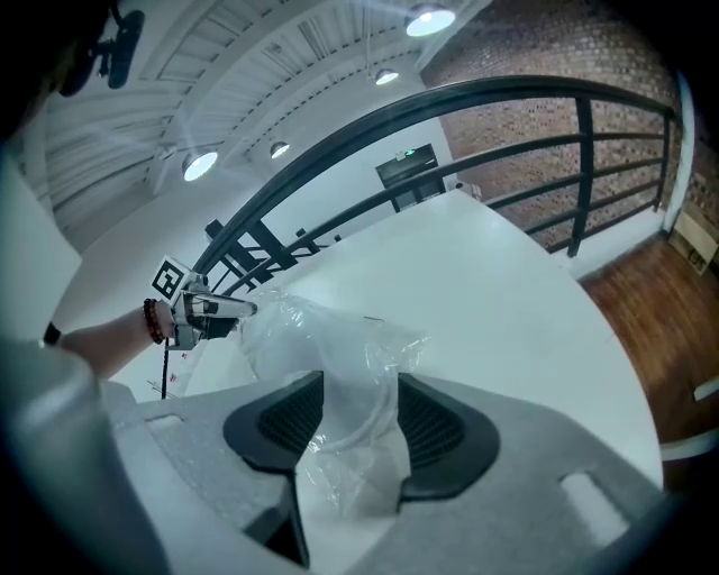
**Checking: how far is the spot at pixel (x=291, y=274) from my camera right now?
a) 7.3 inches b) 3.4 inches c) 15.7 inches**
c) 15.7 inches

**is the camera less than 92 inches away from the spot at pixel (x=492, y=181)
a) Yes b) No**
b) No

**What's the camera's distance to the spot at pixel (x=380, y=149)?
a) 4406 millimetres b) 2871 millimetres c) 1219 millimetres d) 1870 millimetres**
a) 4406 millimetres

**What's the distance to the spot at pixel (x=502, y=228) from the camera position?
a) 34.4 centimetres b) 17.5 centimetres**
b) 17.5 centimetres

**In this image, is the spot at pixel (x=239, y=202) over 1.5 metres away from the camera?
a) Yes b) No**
a) Yes

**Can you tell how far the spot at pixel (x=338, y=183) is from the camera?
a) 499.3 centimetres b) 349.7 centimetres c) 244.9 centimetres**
a) 499.3 centimetres

